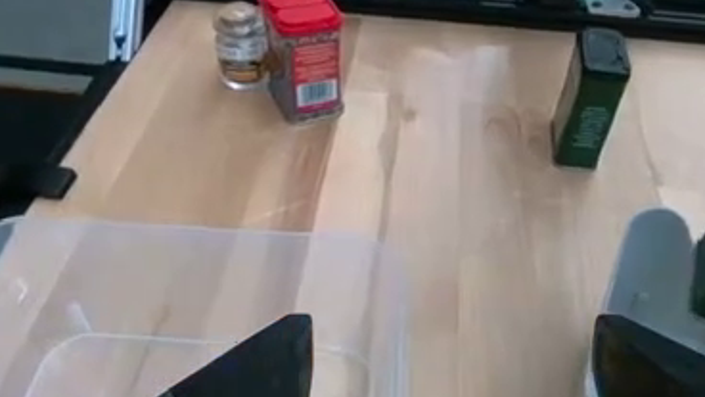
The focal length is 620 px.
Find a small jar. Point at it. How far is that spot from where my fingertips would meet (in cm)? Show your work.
Where the fingertips would meet: pixel (455, 336), depth ≈ 10.9 cm
Small jar: pixel (240, 27), depth ≈ 46.3 cm
Ahead = object depth − fingertip depth = 46.3 − 10.9 = 35.4 cm
Right of the fingertips ≈ -12.6 cm
Down from the fingertips ≈ -17.0 cm
Distance = √(ahead² + right² + down²) = √(35.4² + (-12.6)² + (-17.0)²) = 41.2 cm
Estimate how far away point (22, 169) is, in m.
0.415
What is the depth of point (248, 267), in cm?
37.4
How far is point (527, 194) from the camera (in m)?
0.430
